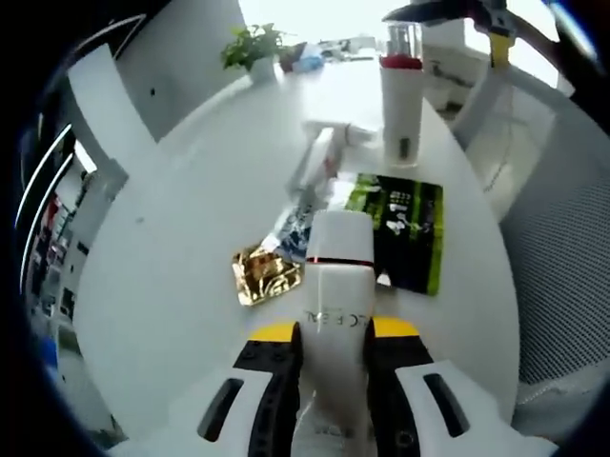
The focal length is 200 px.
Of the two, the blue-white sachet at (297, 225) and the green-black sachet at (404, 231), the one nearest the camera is the green-black sachet.
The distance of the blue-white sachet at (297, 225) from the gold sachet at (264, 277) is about 0.060 metres.
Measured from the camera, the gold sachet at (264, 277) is 0.172 metres away.
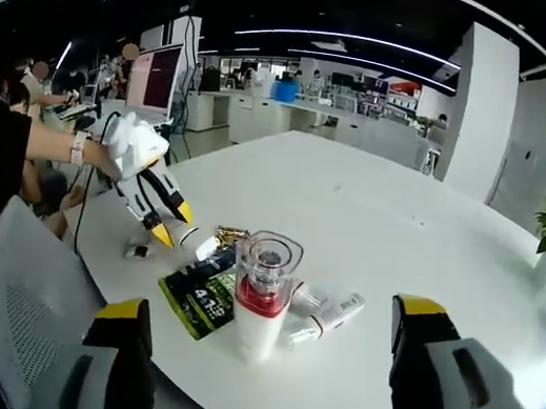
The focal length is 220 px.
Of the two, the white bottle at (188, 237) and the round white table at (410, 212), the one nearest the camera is the white bottle.
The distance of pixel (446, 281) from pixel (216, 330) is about 0.435 metres.
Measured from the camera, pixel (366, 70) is 4.341 metres away.
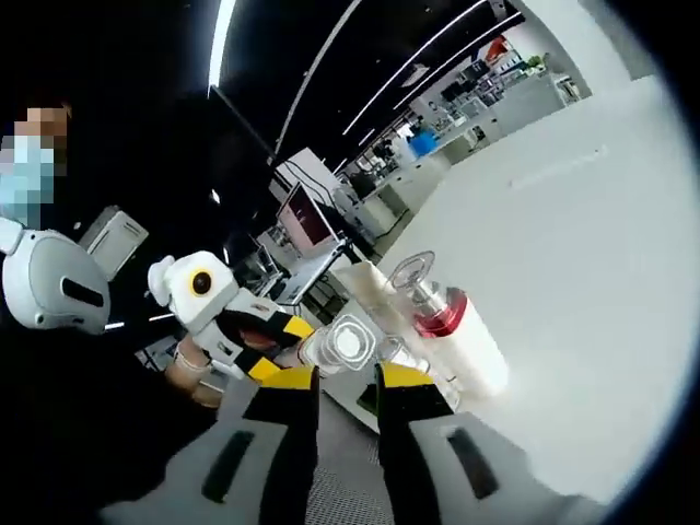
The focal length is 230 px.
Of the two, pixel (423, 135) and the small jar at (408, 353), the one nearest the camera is the small jar at (408, 353).
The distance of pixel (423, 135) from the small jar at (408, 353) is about 2.927 metres.
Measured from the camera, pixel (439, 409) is 0.066 metres away.
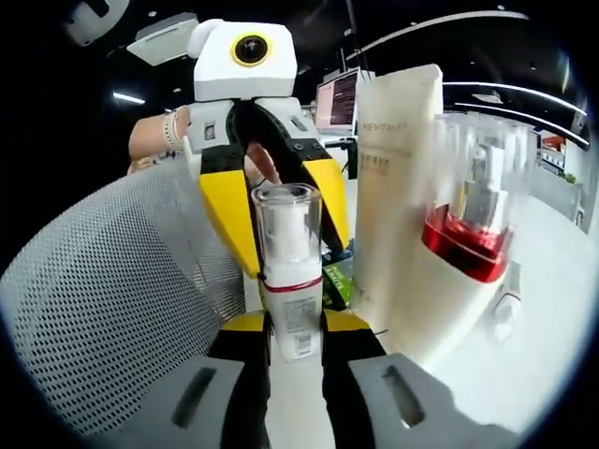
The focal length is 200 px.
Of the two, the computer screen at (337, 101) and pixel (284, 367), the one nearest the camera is pixel (284, 367).
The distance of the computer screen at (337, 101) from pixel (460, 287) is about 0.730 metres.
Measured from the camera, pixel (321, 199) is 0.085 metres away.
